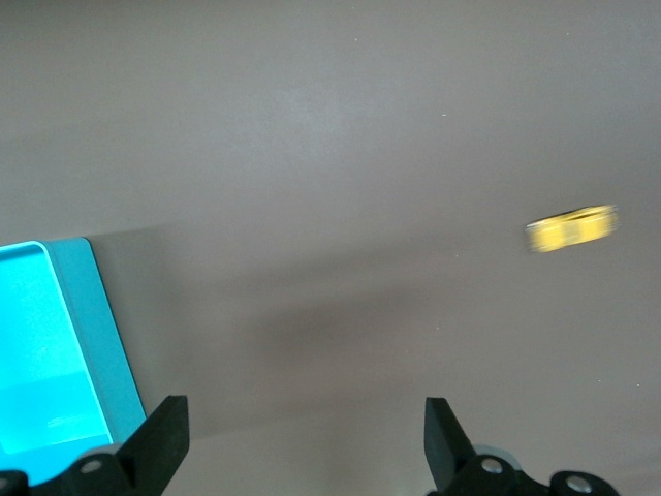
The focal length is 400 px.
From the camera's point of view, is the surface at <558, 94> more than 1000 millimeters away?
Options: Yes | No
No
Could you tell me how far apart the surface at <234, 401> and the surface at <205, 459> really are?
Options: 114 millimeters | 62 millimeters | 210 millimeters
114 millimeters
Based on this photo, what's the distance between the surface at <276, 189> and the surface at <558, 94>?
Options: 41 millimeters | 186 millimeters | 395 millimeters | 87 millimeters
395 millimeters
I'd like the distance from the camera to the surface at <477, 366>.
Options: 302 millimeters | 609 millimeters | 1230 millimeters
609 millimeters
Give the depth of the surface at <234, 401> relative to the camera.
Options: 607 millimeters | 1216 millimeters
607 millimeters
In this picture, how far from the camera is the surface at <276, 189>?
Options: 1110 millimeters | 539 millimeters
539 millimeters
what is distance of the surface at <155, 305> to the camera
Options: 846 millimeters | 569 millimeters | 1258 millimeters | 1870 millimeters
569 millimeters
